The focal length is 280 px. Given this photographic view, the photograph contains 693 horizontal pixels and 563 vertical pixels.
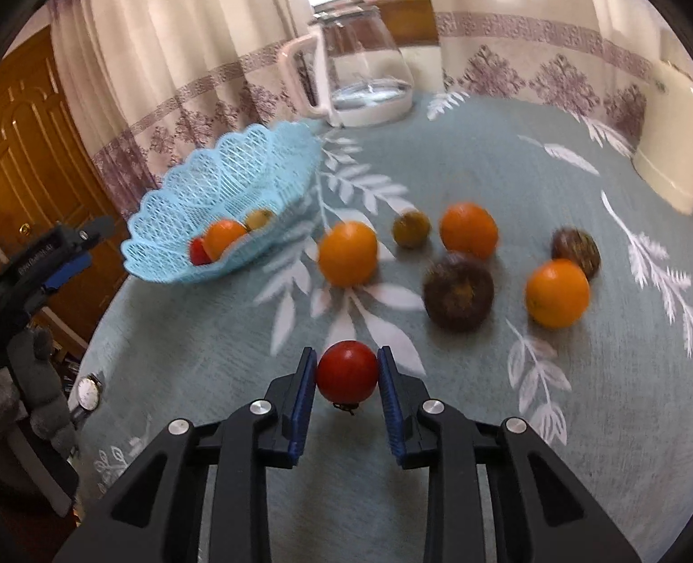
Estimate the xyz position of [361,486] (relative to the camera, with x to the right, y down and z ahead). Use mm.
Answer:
(7, 97, 104)

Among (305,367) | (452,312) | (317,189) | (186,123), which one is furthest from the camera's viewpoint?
(186,123)

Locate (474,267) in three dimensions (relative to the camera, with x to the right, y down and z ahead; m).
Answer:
(0.069, -0.007, 0.137)

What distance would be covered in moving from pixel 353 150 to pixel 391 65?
35.3cm

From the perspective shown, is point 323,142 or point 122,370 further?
point 323,142

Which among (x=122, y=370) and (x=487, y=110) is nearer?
(x=122, y=370)

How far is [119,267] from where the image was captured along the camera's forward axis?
133.4 cm

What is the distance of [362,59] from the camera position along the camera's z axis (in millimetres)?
438

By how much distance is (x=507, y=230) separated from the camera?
7.05 inches

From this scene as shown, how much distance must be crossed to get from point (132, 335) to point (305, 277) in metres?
0.177

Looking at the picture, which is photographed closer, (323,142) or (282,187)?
(282,187)

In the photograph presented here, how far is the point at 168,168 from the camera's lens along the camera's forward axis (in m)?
0.964

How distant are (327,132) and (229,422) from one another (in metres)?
0.400

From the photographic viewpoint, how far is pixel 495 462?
0.197 ft

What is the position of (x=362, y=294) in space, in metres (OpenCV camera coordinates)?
(0.010, 0.008, 0.177)

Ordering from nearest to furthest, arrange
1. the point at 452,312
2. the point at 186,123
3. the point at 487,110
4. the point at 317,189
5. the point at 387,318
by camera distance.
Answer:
the point at 452,312 → the point at 387,318 → the point at 317,189 → the point at 487,110 → the point at 186,123

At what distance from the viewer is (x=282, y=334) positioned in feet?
0.562

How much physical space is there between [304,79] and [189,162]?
411 millimetres

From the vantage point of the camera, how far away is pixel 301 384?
93 mm

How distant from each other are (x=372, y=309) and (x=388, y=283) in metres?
0.022

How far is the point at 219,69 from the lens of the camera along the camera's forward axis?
50.2cm

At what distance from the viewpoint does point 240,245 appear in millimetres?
168

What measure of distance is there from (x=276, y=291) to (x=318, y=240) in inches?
2.17
